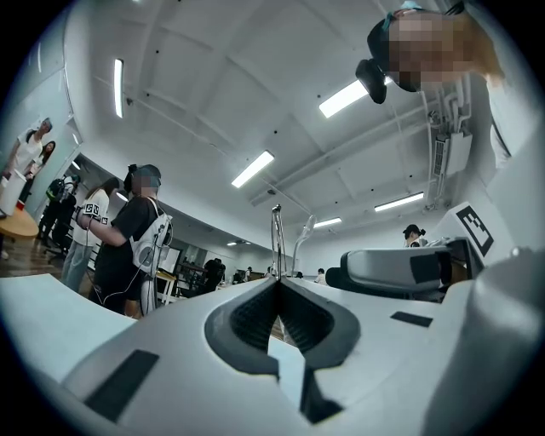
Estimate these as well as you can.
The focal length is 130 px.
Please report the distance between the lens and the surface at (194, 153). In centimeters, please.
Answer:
292.7 cm
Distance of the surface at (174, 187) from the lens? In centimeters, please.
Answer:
279.7 cm
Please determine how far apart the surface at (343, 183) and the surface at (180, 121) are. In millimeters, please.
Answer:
4236 mm
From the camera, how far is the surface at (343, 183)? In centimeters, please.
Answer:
300.9 cm
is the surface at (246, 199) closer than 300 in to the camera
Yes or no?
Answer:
yes
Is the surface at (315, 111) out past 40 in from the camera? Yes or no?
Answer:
yes
